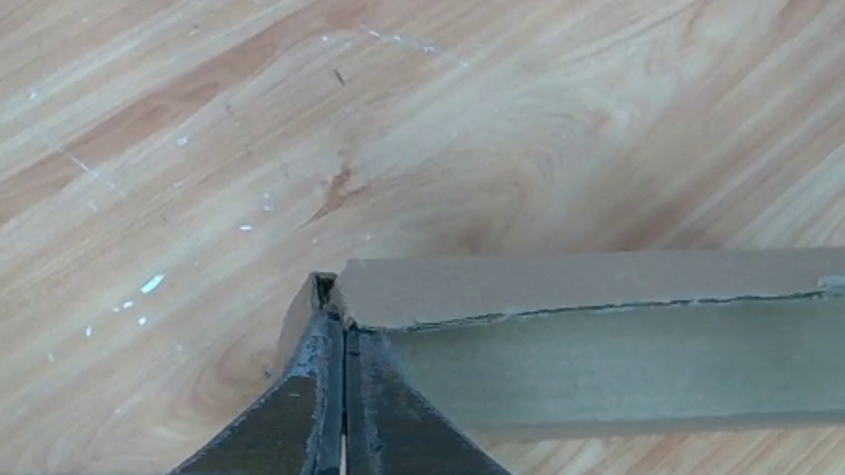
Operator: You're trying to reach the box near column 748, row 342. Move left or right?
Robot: Right
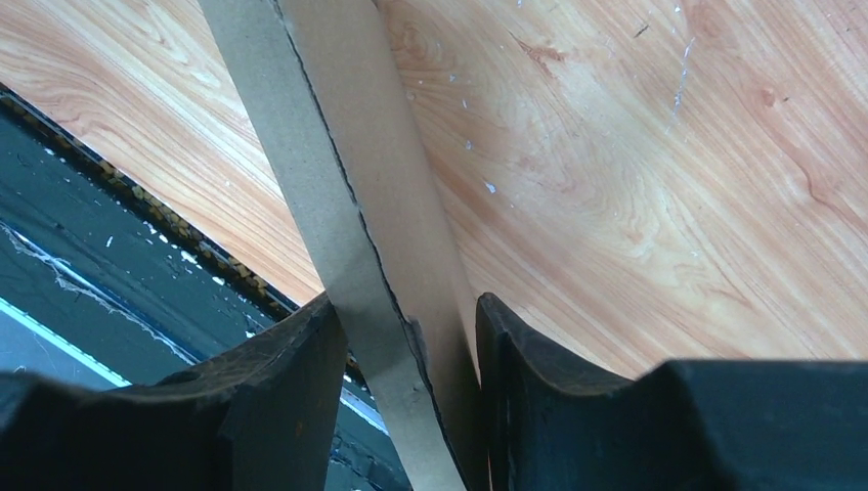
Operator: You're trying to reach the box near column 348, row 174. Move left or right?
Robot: Left
